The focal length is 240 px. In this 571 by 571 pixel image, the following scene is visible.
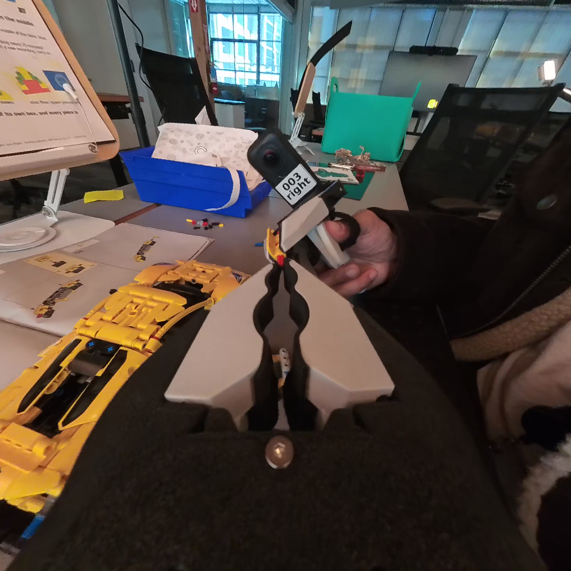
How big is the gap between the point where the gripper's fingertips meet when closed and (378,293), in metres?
0.191

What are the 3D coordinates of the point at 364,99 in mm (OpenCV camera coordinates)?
(362, -857, 1102)

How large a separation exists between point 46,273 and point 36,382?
228 millimetres

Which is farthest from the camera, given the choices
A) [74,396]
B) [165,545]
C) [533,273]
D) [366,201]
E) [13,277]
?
[366,201]

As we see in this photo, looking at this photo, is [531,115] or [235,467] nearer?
[235,467]

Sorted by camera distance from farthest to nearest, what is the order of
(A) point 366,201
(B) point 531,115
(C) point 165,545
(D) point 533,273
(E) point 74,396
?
1. (B) point 531,115
2. (A) point 366,201
3. (D) point 533,273
4. (E) point 74,396
5. (C) point 165,545

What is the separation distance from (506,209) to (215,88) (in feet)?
15.808

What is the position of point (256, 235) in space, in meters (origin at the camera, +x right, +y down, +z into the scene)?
(-0.058, -0.100, 0.476)

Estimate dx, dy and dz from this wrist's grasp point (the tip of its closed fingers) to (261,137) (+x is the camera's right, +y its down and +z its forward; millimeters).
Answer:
(-24, -138, 94)

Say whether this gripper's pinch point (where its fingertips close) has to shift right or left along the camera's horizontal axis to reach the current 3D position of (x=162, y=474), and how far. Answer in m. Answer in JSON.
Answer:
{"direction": "left", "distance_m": 0.024}

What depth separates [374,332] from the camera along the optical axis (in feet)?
0.277

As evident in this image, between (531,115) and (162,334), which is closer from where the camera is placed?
(162,334)

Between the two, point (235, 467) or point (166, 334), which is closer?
point (235, 467)

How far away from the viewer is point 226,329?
0.086 metres

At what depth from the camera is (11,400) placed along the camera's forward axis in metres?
0.158

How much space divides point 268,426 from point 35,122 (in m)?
0.477

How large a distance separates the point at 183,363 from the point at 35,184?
3.058 meters

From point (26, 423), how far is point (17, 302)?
192 millimetres

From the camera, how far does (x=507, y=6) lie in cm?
427.0

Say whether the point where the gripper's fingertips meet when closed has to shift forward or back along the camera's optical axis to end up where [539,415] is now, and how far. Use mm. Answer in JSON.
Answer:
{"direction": "forward", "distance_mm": 23}

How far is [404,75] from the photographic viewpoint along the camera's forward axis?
489.8 centimetres

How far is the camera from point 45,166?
32.4 cm

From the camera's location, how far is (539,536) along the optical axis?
0.144 meters

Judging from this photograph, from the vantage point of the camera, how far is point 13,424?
0.453 feet

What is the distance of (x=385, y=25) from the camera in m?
4.918

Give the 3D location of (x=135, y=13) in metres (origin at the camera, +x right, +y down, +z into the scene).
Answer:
(-2.288, -4.152, 3.653)

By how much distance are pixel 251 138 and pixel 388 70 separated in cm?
637.7
